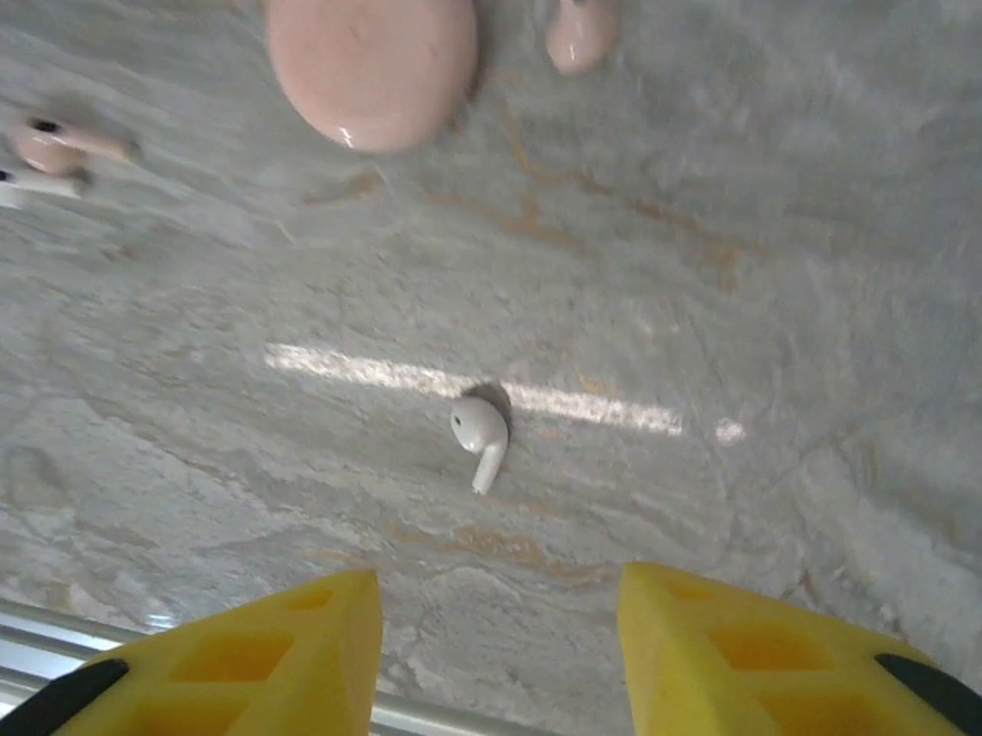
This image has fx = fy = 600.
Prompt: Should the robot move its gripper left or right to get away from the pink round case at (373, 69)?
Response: right

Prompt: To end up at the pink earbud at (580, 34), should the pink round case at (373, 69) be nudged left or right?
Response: right

